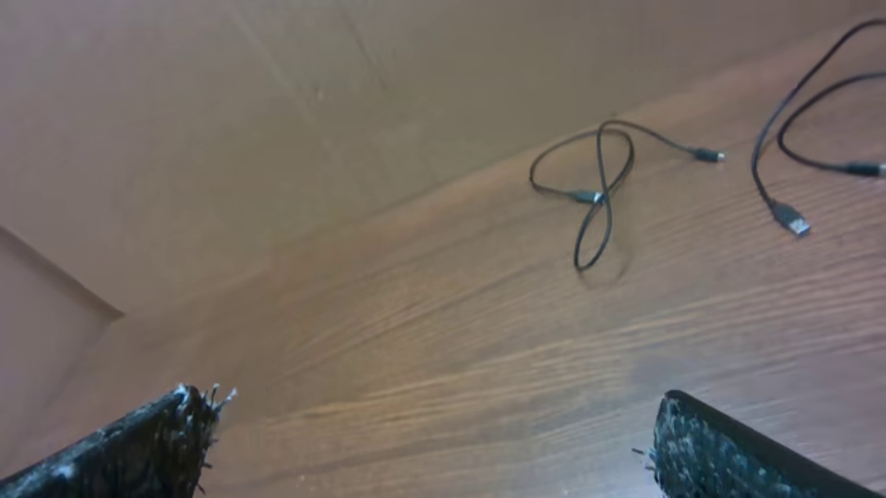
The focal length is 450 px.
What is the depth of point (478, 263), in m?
0.597
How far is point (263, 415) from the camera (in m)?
0.584
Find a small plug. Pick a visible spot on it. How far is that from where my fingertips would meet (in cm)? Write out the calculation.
Where the fingertips would meet: pixel (438, 411), depth ≈ 9.5 cm
Small plug: pixel (785, 215), depth ≈ 43.0 cm
Ahead = object depth - fingertip depth = 43.0 - 9.5 = 33.5 cm
Right of the fingertips ≈ 33.6 cm
Down from the fingertips ≈ -6.6 cm
Total distance = sqrt(ahead^2 + right^2 + down^2) = sqrt(33.5^2 + 33.6^2 + (-6.6)^2) = 47.9 cm
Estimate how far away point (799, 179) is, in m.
0.460
